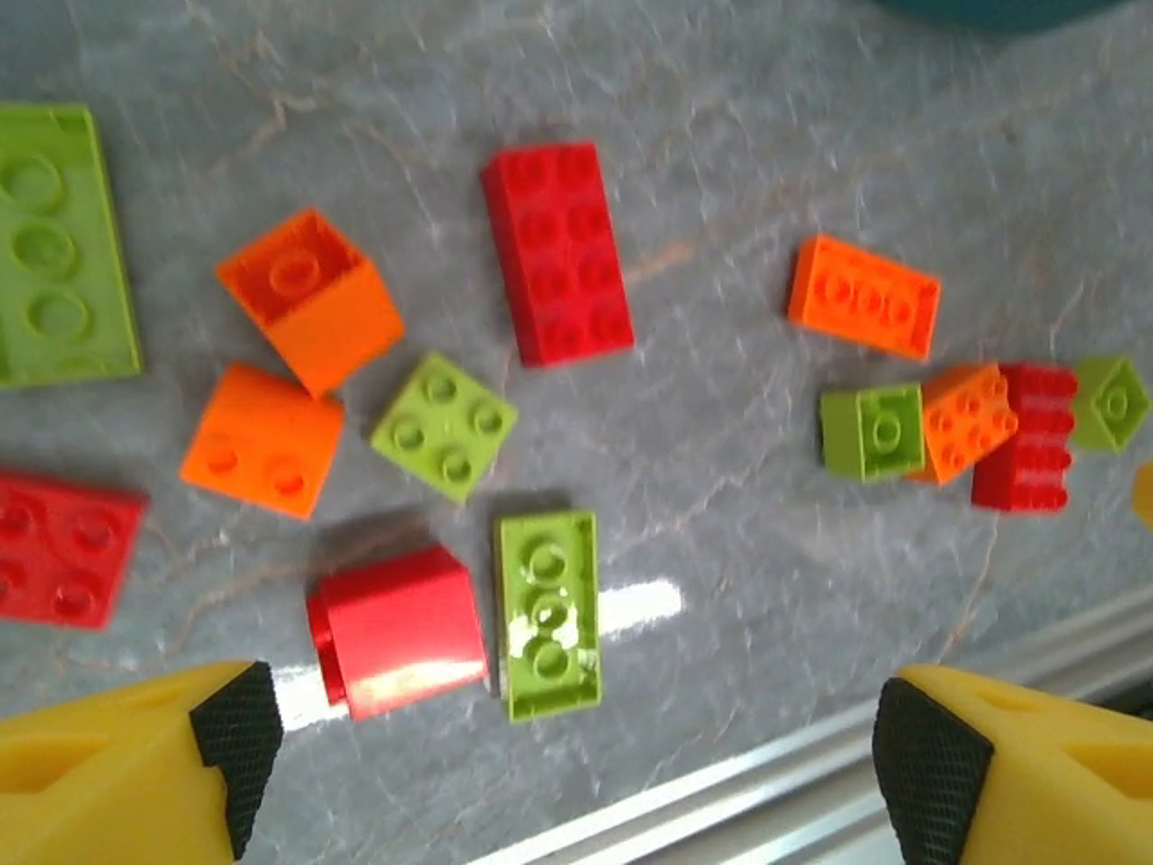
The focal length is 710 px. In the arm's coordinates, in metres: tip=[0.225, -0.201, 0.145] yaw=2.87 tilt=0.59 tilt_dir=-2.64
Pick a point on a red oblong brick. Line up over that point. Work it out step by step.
Red oblong brick: at (559, 253)
Going straight down, the gripper lands at: (393, 530)
Offset right in the picture ≈ 0.048 m
Offset up in the picture ≈ 0.083 m
Picture right, in the arm's axes = (cos(yaw), sin(yaw)) = (cos(2.87), sin(2.87)) = (-0.963, 0.268)
Picture up, in the arm's axes = (-sin(yaw), cos(yaw)) = (-0.268, -0.963)
Move = offset right × picture right + offset up × picture up = 0.048 × (-0.963, 0.268) + 0.083 × (-0.268, -0.963) = (-0.068, -0.067) m
New position = tip + move = (0.225, -0.201) + (-0.068, -0.067) = (0.157, -0.268) m
Distance to move = √((-0.068)² + (-0.067)²) = 0.095 m
Lined up to begin with (within 0.02 m)? 0.095 ≥ 0.02, so no
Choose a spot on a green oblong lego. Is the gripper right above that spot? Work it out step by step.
Green oblong lego: at (544, 611)
Going straight down, the gripper lands at: (393, 530)
Offset right in the picture ≈ 0.045 m
Offset up in the picture ≈ -0.029 m
Picture right, in the arm's axes = (cos(yaw), sin(yaw)) = (cos(2.87), sin(2.87)) = (-0.963, 0.268)
Picture up, in the arm's axes = (-sin(yaw), cos(yaw)) = (-0.268, -0.963)
Move = offset right × picture right + offset up × picture up = 0.045 × (-0.963, 0.268) + (-0.029) × (-0.268, -0.963) = (-0.036, 0.040) m
New position = tip + move = (0.225, -0.201) + (-0.036, 0.040) = (0.189, -0.161) m
Distance to move = √((-0.036)² + 0.040²) = 0.054 m
Lined up (within 0.02 m)? 0.054 ≥ 0.02, so no
